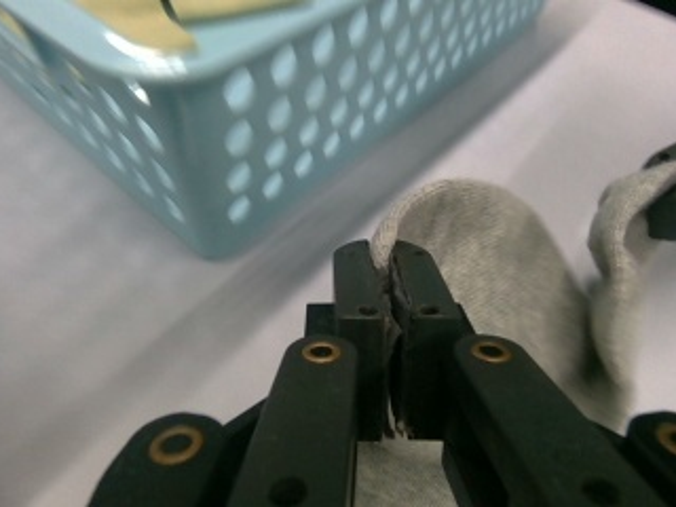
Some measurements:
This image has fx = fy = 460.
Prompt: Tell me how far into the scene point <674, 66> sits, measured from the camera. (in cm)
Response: 28.4

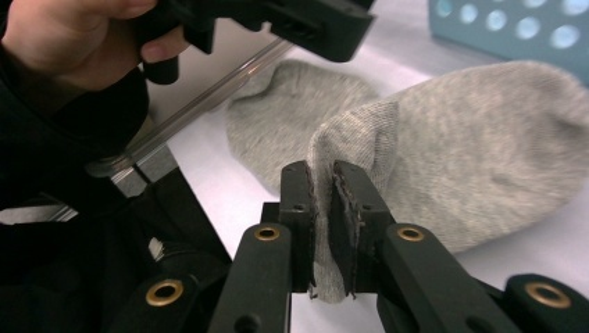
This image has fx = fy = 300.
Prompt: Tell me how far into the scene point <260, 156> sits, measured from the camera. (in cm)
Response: 17.3

